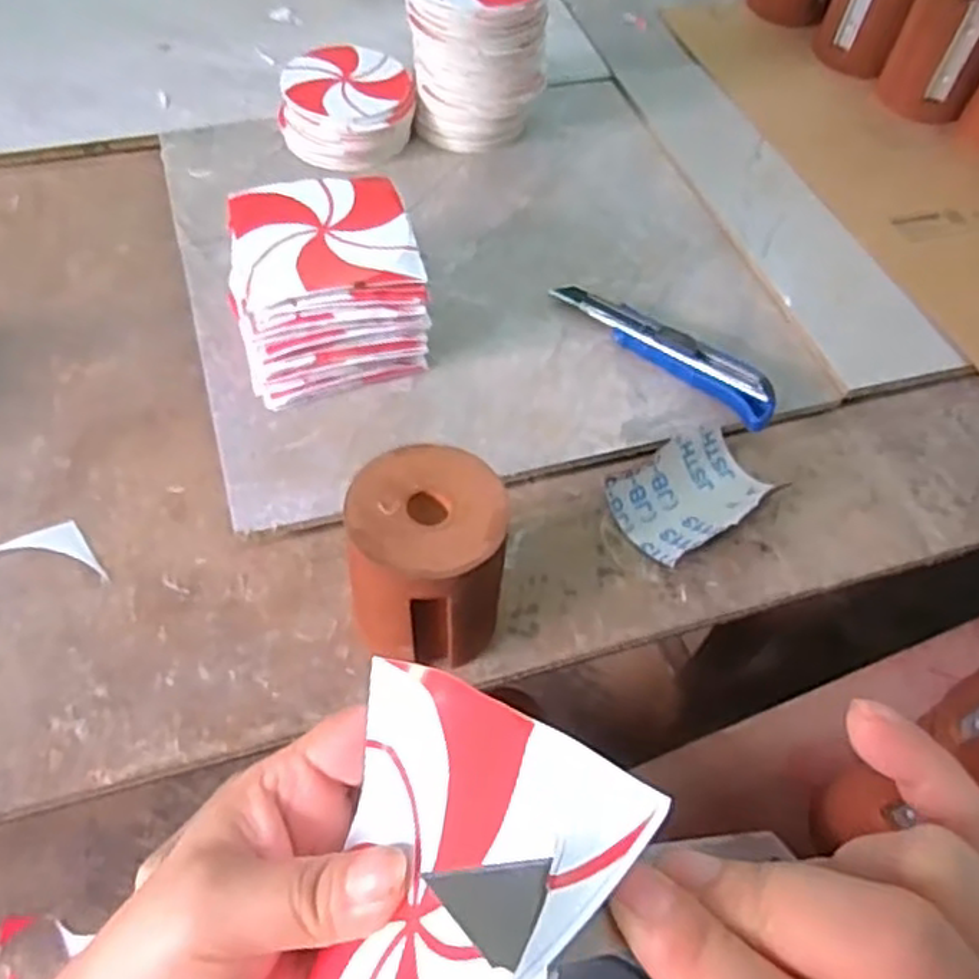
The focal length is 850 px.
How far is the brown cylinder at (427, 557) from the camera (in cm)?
43.4
